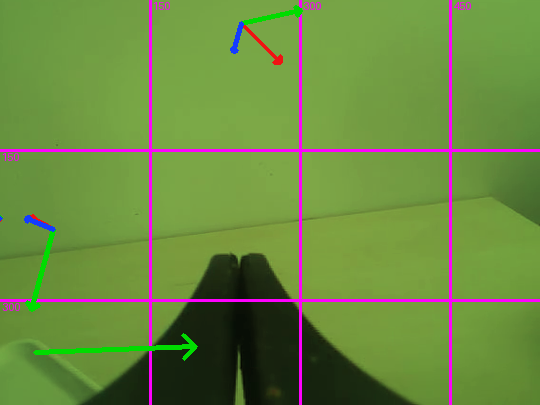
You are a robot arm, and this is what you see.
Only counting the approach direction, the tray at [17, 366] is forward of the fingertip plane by 10.7 in.
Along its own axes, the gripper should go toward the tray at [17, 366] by 8.4 in left and 11.2 in down.
